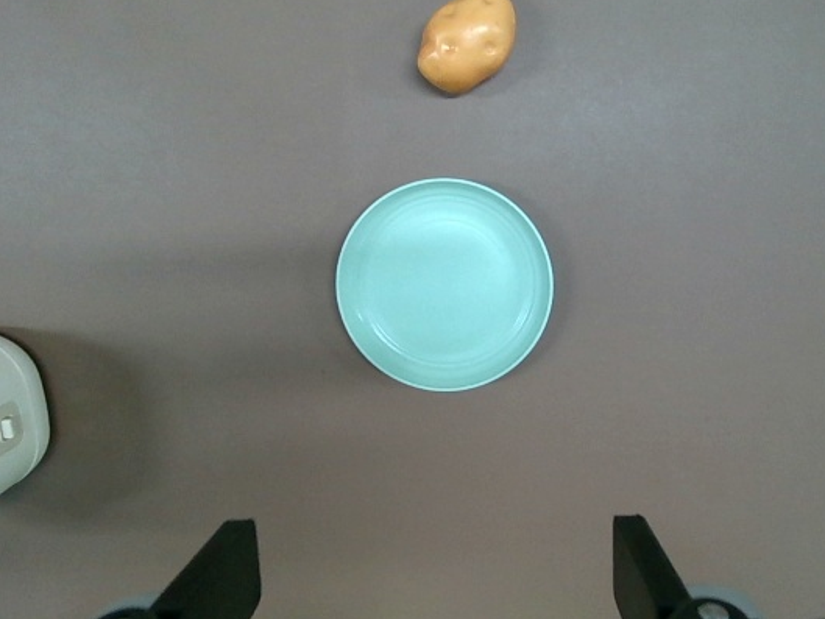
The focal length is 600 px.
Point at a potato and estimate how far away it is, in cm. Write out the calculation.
Position in the image: (468, 39)
Opposite edges: (420, 73), (513, 9)
Apparent span = sqrt((513 - 420)^2 + (73 - 9)^2) = 113 px
Real span: about 9.2 cm
Depth = focal length * real span / apparent span = 600 * 9.2 / 113 = 48.8 cm
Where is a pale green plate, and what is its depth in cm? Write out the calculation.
Position in the image: (445, 282)
Opposite edges: (336, 285), (554, 285)
Apparent span = 554 - 336 = 218 px
Real span: about 20.1 cm
Depth = focal length * real span / apparent span = 600 * 20.1 / 218 = 55.3 cm
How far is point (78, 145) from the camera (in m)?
0.545
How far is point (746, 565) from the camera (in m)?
0.645
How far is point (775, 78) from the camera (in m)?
0.537
